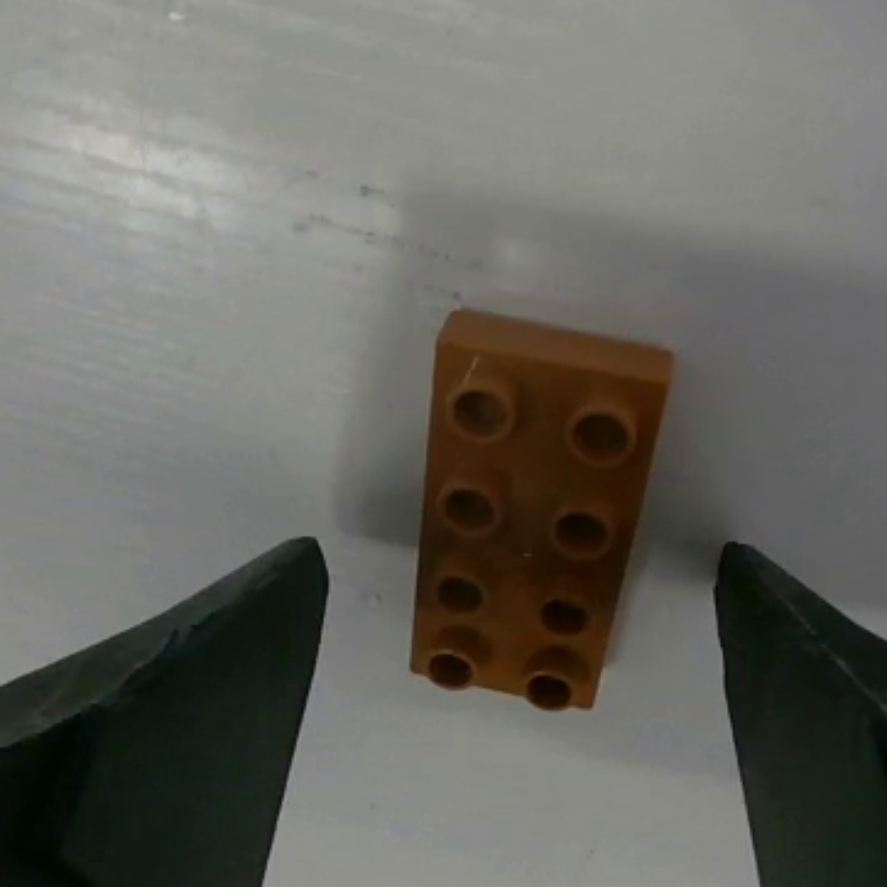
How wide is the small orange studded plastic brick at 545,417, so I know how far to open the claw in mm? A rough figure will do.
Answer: approx. 30 mm
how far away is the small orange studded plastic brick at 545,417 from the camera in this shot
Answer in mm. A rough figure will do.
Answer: approx. 128 mm
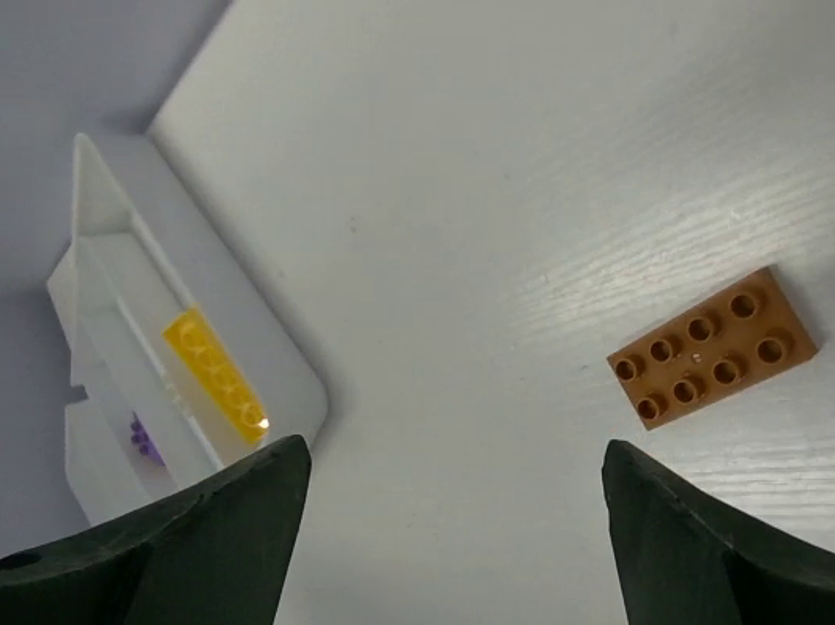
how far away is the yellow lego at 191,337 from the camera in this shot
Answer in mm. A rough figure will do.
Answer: approx. 398 mm
